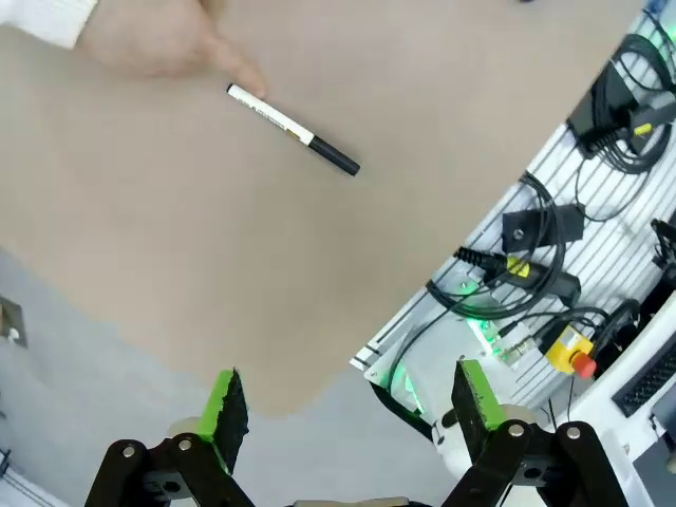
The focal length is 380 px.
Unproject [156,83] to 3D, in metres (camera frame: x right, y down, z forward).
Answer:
(-0.165, -0.159, 0.301)

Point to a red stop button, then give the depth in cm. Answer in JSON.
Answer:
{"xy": [578, 357], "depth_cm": 55.2}

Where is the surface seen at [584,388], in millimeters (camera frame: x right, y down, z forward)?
(516, 272, 643)

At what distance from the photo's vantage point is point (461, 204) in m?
0.36

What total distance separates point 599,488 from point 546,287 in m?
0.54

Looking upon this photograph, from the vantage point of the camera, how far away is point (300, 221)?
36.4cm

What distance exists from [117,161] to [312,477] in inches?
81.85

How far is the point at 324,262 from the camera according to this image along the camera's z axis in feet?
1.26

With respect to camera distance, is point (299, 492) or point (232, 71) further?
point (299, 492)

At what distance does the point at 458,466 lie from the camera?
0.40m

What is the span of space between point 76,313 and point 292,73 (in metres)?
1.61

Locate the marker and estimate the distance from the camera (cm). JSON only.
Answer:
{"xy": [295, 130], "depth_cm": 31.9}

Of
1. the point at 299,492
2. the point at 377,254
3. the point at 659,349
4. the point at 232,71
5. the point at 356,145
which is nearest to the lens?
the point at 232,71

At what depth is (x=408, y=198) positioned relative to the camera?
0.36 meters

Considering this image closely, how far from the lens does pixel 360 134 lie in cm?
33.4

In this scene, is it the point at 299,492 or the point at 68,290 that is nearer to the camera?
the point at 68,290

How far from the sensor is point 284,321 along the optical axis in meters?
0.41

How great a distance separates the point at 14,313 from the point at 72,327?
390 mm

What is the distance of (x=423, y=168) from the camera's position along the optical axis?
34.8 centimetres
